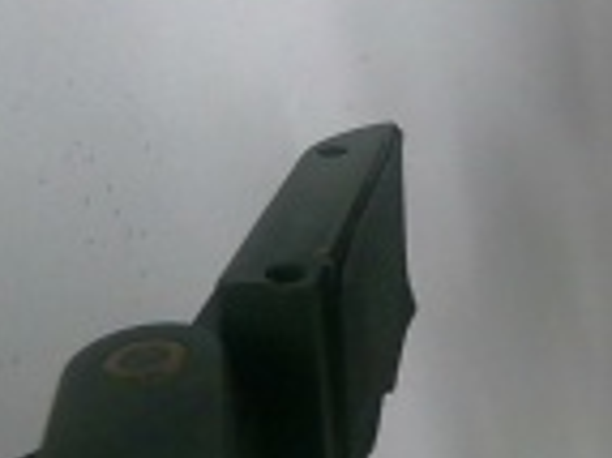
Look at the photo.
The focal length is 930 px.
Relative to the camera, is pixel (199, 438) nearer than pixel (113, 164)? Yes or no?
yes
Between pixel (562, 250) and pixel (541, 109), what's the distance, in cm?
Straight line: 2.3cm.
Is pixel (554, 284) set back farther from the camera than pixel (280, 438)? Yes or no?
yes
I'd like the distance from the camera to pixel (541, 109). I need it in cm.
Around 13.4cm.
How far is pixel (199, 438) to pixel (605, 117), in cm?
Somewhere around 9.1cm.
